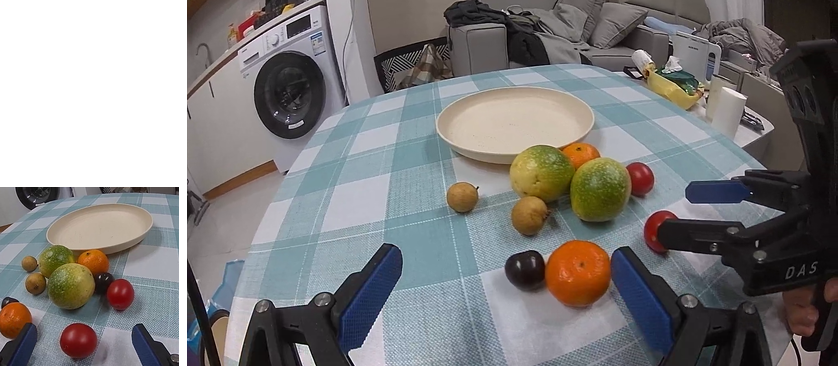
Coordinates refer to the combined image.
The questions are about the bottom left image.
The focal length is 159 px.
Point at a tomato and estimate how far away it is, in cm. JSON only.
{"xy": [78, 341], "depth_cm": 12.1}
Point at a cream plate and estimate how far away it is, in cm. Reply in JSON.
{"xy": [143, 217], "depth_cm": 27.5}
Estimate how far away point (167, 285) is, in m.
0.173
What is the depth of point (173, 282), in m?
0.174
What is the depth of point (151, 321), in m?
0.147
